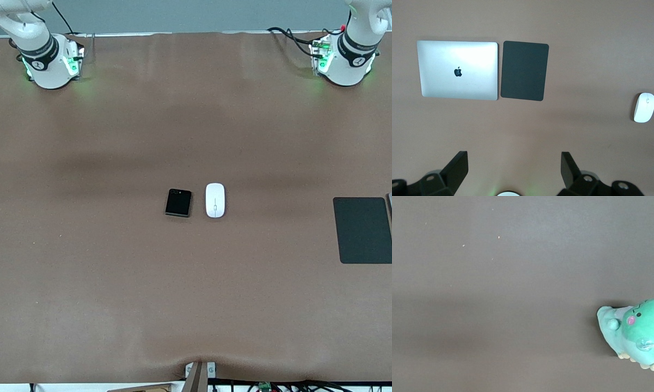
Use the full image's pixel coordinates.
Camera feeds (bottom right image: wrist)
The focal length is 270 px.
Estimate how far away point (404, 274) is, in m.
0.642
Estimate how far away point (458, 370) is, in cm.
69.3
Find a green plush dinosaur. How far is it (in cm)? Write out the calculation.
Pixel: (644, 331)
Endpoints: (638, 304), (647, 368)
Size in the image = sqrt((647 - 638)**2 + (368 - 304)**2) = 65 px
Physical size ~ 12.4 cm
Depth = focal length * physical size / size in the image = 270 * 12.4 / 65 = 51.5 cm
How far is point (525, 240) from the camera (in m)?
0.614
